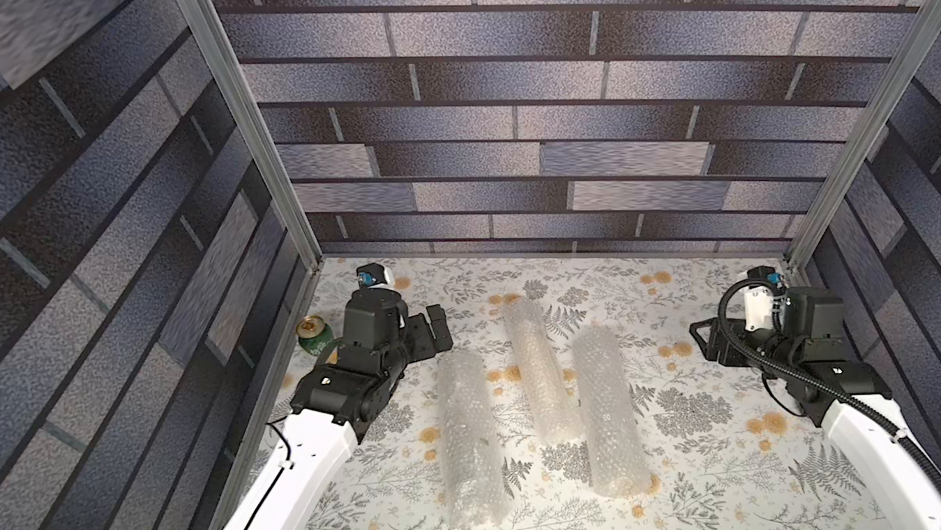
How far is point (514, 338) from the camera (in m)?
1.023
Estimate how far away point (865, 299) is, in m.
1.030
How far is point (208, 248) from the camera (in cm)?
87.5
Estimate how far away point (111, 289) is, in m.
0.667
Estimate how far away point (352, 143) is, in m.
1.038
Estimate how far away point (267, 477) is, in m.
0.461
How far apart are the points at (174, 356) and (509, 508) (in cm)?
58.8
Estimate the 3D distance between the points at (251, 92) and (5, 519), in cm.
75.0
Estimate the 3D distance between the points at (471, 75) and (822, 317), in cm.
71.6
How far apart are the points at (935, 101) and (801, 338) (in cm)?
56.4
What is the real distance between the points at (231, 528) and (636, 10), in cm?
92.1
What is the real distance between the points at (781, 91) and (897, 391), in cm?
59.8
